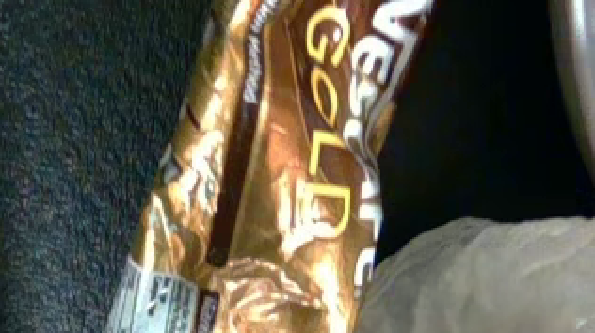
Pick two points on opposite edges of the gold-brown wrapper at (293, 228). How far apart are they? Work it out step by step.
Actual span ≈ 3.2 cm
Edge pixels: (155, 185), (374, 254)
Span in pixels = √((374 - 155)² + (254 - 185)²) = 230 px
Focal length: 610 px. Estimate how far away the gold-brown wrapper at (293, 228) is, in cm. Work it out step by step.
Distance = focal length × actual span / span in pixels = 610 × 3.2 / 230 = 8.5 cm
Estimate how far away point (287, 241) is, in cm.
8.3
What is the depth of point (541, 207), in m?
0.11
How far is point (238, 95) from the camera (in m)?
0.08
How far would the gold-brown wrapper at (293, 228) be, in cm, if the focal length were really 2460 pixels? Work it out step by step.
Distance = focal length × actual span / span in pixels = 2460 × 3.2 / 230 = 34.2 cm
